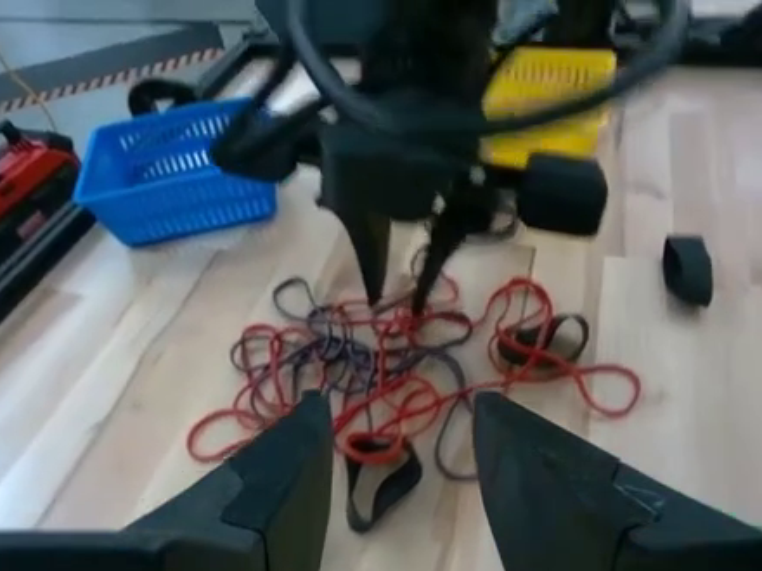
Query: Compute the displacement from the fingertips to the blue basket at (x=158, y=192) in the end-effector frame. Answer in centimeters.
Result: left: 15.2, up: 0.1 and forward: 31.4
